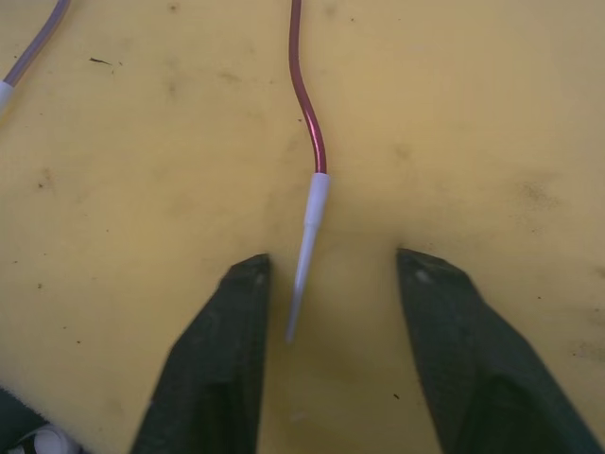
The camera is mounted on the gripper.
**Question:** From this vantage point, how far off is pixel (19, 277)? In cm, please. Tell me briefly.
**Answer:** 10.6 centimetres.

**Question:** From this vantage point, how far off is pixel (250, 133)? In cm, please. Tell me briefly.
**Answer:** 11.3 centimetres.

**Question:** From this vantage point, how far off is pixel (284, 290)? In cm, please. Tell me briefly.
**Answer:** 9.9 centimetres.

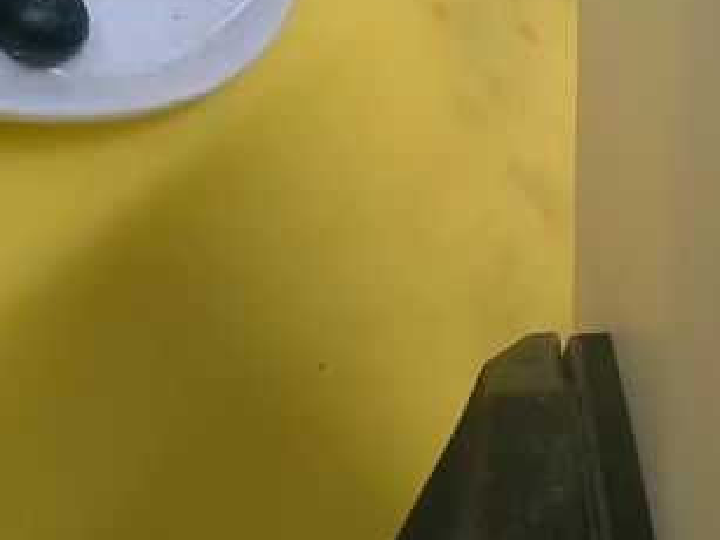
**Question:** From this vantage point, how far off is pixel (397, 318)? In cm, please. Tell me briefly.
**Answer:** 14.5 centimetres.

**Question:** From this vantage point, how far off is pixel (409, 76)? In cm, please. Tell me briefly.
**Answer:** 17.9 centimetres.

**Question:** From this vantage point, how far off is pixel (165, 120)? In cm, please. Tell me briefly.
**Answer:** 13.8 centimetres.

